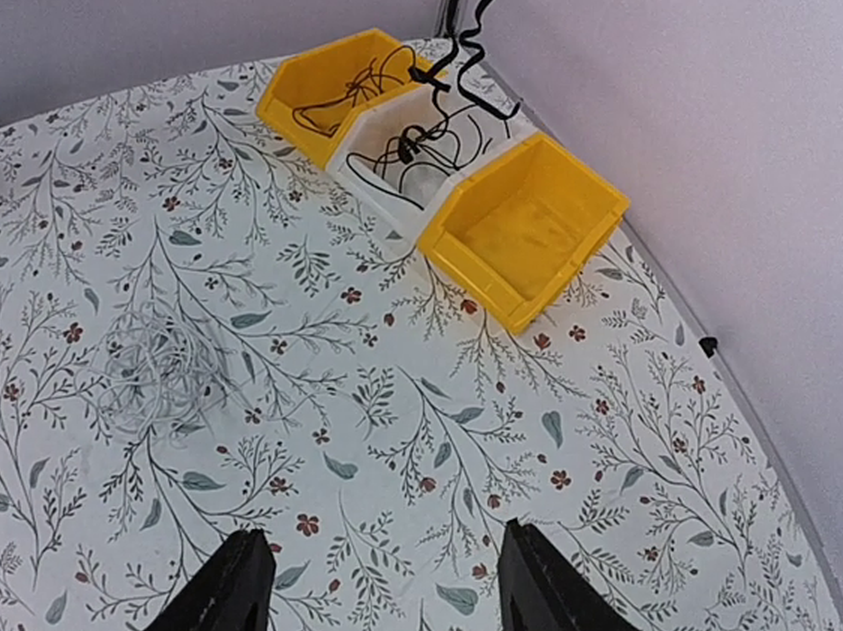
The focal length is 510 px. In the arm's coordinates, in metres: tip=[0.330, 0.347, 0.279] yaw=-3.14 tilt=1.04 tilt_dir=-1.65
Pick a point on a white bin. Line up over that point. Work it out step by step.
White bin: pixel (396, 194)
Where the gripper would land: (333, 583)
Error right in the picture ≈ 0.046 m
Error up in the picture ≈ 0.309 m
Picture right, in the arm's axes = (cos(yaw), sin(yaw)) = (cos(-3.14), sin(-3.14)) = (-1.000, -0.002)
Picture up, in the arm's axes = (-sin(yaw), cos(yaw)) = (0.002, -1.000)
Move = error right * picture right + error up * picture up = 0.046 * (-1.000, -0.002) + 0.309 * (0.002, -1.000) = (-0.045, -0.309) m
Goal = tip + move = (0.330, 0.347) + (-0.045, -0.309) = (0.285, 0.038) m
Length of the move = sqrt((-0.045)^2 + (-0.309)^2) = 0.312 m
Lined up before the move (within 0.02 m)? 0.312 >= 0.02, so no
